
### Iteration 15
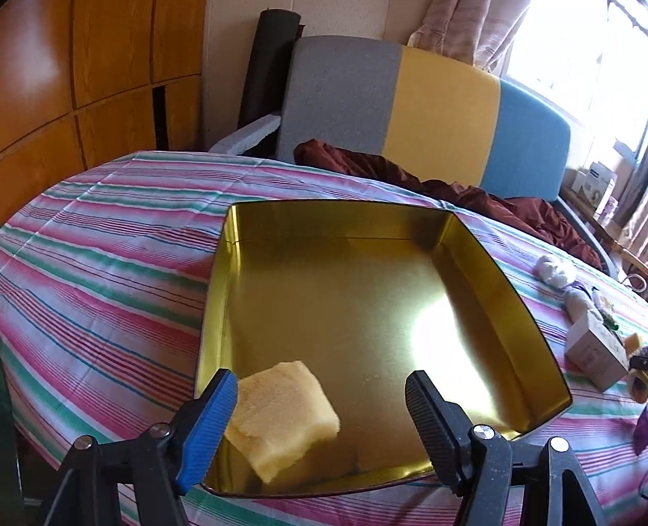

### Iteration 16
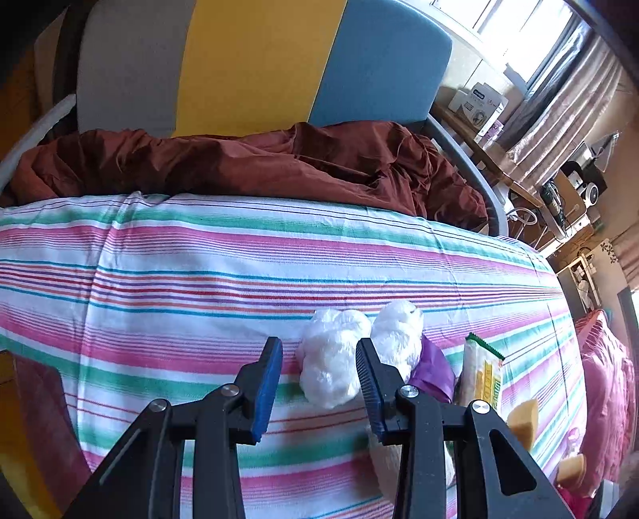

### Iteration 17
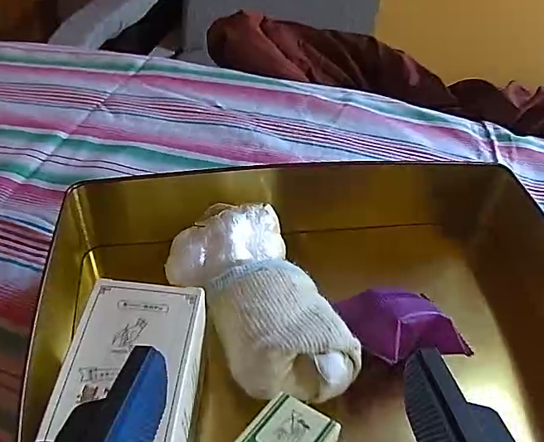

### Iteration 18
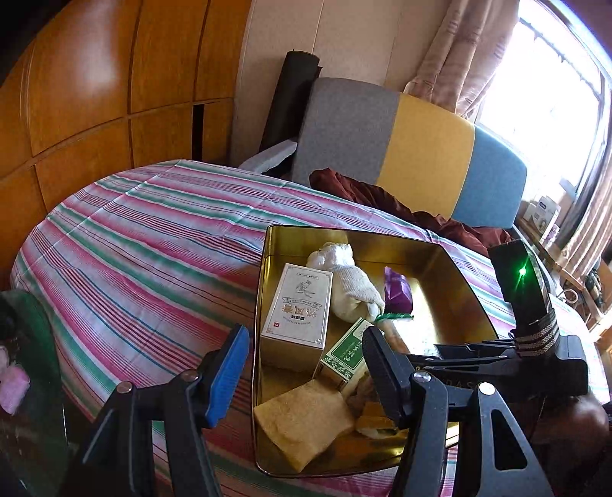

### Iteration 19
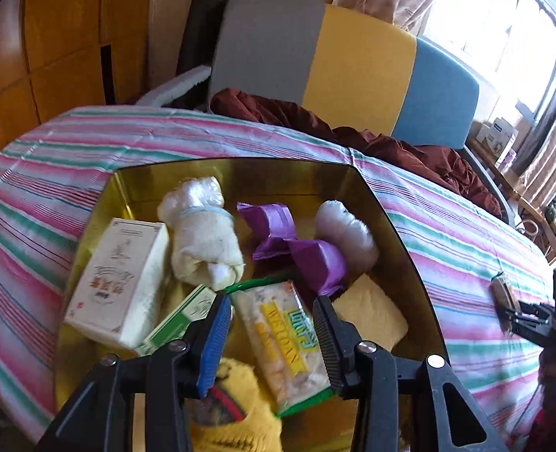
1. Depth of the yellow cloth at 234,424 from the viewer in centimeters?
9.1
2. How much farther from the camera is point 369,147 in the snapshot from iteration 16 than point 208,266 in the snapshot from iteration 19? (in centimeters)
16.7
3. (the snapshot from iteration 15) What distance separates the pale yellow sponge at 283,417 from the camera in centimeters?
14.6
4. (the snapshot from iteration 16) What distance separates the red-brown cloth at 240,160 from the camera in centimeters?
20.0
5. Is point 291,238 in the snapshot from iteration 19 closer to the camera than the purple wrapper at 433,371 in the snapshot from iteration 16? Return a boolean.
false
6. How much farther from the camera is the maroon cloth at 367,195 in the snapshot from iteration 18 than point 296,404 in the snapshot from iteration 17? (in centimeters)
38.8
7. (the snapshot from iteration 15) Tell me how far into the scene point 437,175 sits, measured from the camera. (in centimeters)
93.1
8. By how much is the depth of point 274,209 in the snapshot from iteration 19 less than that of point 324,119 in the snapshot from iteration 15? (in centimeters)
70.2
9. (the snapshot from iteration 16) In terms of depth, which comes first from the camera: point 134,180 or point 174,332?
point 174,332
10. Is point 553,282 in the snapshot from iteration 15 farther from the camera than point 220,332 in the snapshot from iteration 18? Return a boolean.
true
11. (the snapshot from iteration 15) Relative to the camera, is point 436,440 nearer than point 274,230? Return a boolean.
true
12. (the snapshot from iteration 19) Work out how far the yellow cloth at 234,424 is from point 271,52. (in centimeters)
96.9
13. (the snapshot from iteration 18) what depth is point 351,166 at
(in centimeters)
91.7
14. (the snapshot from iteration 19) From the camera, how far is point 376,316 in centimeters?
16.2
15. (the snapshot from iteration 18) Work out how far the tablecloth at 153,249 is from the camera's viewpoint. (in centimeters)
30.1
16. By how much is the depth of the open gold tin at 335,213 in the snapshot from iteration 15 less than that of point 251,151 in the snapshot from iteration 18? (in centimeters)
93.1
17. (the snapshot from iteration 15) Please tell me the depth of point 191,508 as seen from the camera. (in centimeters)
11.5
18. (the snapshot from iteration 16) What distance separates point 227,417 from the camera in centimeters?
5.8
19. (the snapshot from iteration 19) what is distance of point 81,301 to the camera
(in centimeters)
11.1
